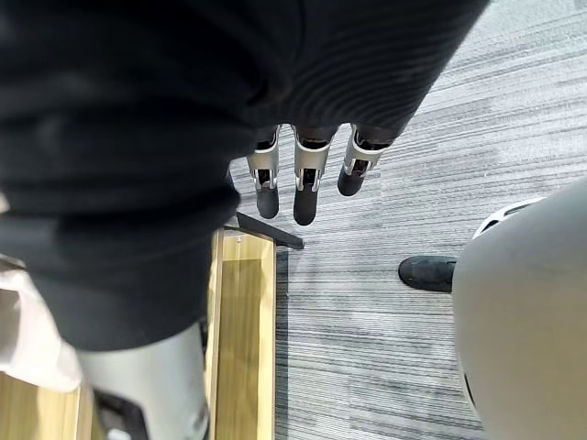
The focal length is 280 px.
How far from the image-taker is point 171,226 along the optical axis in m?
0.048

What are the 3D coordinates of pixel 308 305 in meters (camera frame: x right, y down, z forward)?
(0.053, 0.169, 0.632)

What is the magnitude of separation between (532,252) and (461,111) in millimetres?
513

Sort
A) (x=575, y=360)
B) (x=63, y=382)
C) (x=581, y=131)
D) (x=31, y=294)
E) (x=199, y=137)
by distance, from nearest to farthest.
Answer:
(x=199, y=137)
(x=575, y=360)
(x=63, y=382)
(x=31, y=294)
(x=581, y=131)

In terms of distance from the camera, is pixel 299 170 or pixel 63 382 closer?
pixel 299 170

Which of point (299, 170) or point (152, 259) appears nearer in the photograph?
point (152, 259)

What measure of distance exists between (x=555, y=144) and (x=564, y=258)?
1.628 feet

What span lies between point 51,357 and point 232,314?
0.375m

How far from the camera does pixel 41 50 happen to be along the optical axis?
0.098 feet

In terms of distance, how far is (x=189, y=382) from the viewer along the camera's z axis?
0.205 feet

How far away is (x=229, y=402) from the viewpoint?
0.565m

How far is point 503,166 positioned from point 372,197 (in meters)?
0.234

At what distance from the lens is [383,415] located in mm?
527

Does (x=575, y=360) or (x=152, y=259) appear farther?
(x=575, y=360)

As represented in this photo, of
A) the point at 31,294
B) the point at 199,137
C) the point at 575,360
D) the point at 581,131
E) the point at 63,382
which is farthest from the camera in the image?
the point at 581,131

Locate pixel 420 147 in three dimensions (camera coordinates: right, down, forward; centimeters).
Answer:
(27.9, -17.5, 57.1)

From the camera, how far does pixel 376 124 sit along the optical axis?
8.4 centimetres

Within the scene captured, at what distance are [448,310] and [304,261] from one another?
11.82 inches

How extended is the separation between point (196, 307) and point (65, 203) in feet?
0.103

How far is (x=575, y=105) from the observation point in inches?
18.21

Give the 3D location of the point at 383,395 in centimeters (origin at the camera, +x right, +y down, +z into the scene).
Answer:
(18.9, 31.4, 53.2)

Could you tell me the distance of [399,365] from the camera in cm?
52.8

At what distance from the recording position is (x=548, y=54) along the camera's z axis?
19.34 inches
